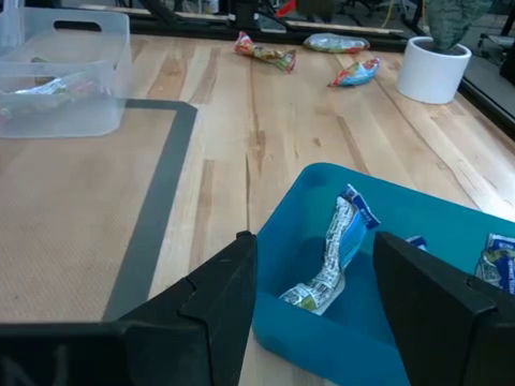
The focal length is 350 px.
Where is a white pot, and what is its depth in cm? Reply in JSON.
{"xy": [431, 73], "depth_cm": 51.3}
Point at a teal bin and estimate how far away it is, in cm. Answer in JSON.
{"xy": [338, 343], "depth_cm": 17.5}
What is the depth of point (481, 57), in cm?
374.1
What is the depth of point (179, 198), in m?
0.314
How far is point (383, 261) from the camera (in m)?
0.097
